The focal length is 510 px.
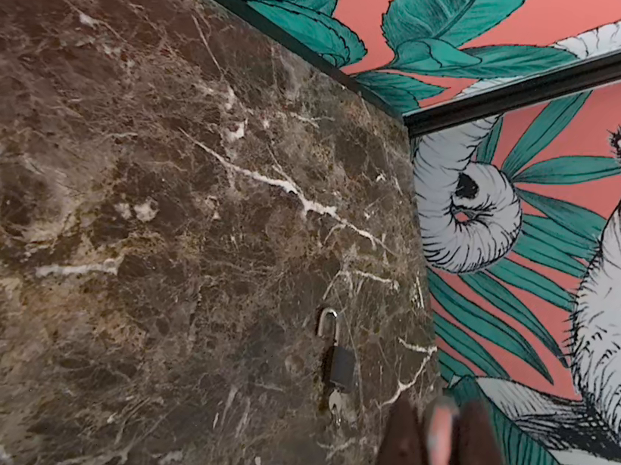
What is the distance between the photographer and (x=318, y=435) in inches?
18.04

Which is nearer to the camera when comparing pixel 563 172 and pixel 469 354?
pixel 563 172

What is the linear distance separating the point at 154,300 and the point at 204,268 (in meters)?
0.043

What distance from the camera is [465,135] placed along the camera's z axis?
773 millimetres

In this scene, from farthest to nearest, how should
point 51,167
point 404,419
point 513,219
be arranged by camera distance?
point 513,219 > point 51,167 > point 404,419

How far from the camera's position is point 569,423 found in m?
0.662

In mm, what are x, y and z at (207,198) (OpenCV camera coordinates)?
(-67, -25, 390)

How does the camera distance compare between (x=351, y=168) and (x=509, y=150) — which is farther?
(x=509, y=150)

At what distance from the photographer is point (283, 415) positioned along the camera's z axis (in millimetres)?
427

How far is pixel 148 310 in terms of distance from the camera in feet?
1.118

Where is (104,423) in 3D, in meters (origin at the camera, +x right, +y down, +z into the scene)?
(-0.096, 0.085, 0.312)

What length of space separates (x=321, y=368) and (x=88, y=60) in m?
0.284

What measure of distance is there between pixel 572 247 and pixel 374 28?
39.9cm

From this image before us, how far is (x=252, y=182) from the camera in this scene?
0.432m

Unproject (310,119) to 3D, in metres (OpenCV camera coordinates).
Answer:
(0.001, -0.107, 0.520)

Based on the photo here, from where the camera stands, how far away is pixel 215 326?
381 mm

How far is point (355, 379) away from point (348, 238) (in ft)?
0.412

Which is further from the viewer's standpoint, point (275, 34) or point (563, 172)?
point (563, 172)

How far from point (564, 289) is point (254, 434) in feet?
1.555

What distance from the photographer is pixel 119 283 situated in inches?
12.91

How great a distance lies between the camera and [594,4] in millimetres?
519

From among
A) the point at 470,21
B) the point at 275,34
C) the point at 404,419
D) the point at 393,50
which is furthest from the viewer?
the point at 393,50

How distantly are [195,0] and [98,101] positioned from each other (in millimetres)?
125
